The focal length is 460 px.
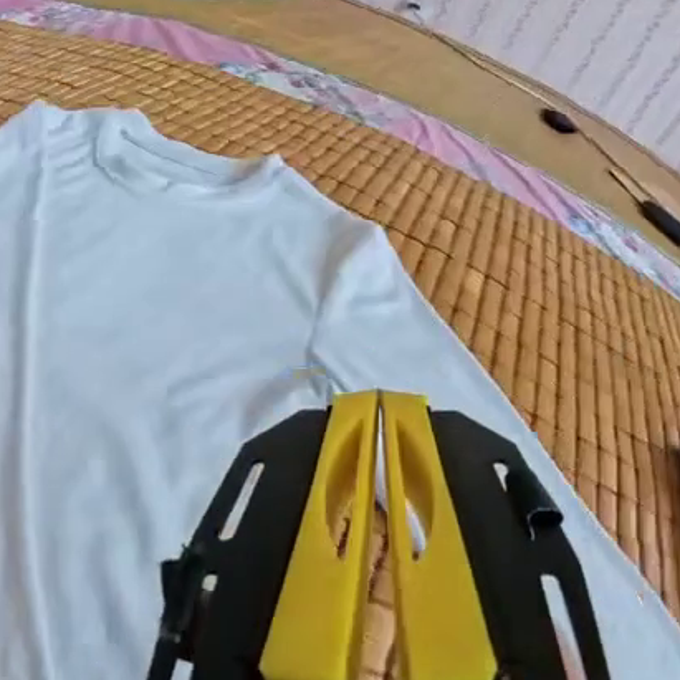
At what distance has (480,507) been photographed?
0.255 feet

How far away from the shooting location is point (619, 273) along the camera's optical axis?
0.565 m

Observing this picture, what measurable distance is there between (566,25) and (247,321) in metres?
1.413

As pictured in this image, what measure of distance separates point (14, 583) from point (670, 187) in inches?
57.45

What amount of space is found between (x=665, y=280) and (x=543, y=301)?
1.135ft

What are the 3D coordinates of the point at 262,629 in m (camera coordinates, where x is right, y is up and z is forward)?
(-0.012, -0.042, 0.060)

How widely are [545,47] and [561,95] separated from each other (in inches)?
6.25

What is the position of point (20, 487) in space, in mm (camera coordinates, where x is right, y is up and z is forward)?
(-172, -72, 208)

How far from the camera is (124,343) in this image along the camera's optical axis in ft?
0.947

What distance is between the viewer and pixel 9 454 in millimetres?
217

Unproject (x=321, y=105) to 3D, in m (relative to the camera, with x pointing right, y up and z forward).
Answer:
(-0.030, 0.336, 0.628)

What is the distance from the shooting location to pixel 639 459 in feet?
1.148

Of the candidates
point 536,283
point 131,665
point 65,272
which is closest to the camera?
point 131,665

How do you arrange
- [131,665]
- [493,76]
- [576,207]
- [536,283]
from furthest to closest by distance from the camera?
[493,76]
[576,207]
[536,283]
[131,665]

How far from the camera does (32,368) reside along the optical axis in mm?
255

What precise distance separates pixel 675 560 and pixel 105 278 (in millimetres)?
499

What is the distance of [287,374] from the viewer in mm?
306

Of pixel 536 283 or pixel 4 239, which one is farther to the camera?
pixel 536 283

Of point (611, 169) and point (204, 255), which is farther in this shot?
point (611, 169)

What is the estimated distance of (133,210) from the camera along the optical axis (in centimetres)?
37.4

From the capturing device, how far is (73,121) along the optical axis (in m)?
0.427

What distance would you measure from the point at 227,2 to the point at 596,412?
45.40 inches

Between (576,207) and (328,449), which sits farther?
(576,207)
